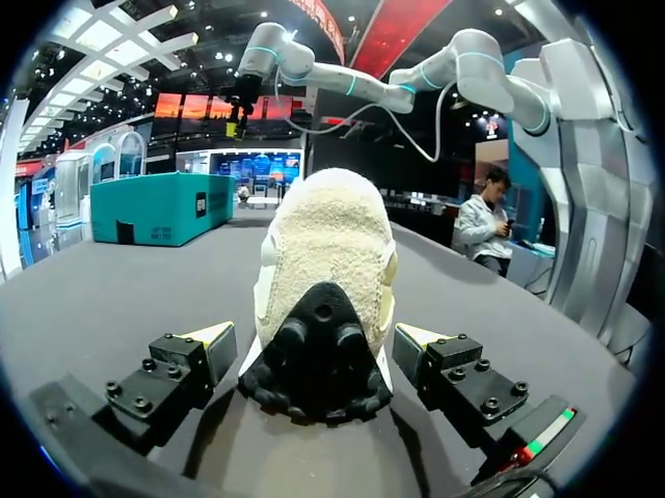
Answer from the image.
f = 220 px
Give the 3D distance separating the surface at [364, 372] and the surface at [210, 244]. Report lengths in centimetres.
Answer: Approximately 39.4 cm.
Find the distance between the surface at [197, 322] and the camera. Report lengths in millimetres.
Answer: Approximately 164 mm.
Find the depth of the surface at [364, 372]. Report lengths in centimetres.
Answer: Approximately 8.5 cm.
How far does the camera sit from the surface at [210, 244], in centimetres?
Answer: Approximately 39.2 cm.
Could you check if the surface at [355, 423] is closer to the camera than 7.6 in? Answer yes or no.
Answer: Yes.
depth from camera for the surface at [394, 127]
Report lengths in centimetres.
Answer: Approximately 246.2 cm.
